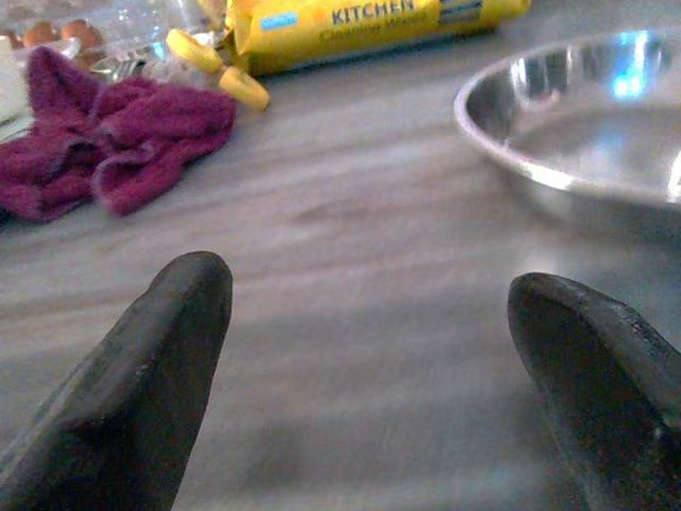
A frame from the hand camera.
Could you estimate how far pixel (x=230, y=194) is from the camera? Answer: Approximately 0.202m
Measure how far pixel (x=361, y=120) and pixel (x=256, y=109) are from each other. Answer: Approximately 0.081m
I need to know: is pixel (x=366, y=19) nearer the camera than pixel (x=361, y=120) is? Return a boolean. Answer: False
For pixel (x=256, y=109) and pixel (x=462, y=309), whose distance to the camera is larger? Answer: Pixel (x=256, y=109)
